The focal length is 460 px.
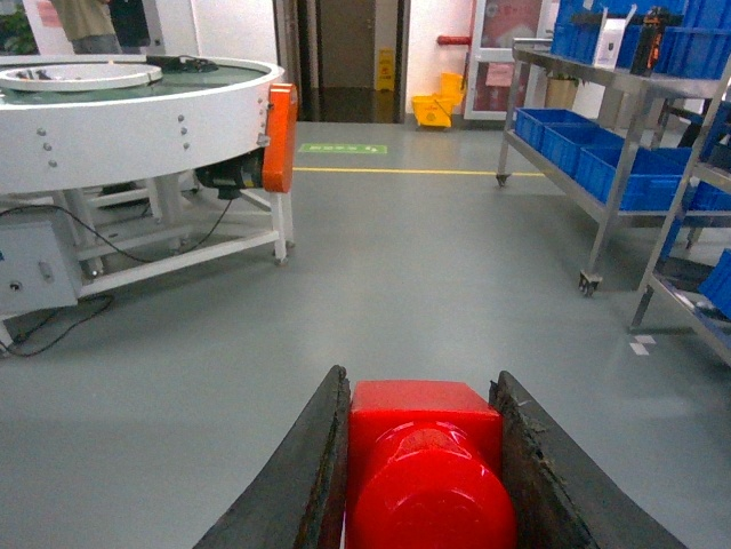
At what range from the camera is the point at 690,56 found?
1809 millimetres

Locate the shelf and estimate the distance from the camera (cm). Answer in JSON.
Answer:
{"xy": [625, 160], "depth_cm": 177.0}

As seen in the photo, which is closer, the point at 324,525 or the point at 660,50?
the point at 324,525

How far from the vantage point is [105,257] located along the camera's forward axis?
7.498 ft

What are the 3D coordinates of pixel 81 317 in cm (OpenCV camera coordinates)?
(-119.1, 12.9, 188.7)

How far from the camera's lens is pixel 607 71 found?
6.252ft

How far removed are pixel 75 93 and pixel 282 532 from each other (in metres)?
2.219

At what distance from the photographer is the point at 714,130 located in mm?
1443

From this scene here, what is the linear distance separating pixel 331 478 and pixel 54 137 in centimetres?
162.4

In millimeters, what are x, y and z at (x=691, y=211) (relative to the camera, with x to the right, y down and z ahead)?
(1369, -321, 1939)

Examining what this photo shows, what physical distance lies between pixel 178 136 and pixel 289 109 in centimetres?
52.5

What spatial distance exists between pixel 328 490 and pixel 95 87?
7.212ft

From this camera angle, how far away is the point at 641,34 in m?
1.786

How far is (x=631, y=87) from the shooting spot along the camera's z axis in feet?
5.624

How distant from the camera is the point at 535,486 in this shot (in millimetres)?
73

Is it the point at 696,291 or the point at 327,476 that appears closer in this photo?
the point at 327,476

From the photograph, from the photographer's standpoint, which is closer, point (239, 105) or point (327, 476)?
point (327, 476)

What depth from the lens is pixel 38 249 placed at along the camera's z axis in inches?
60.11
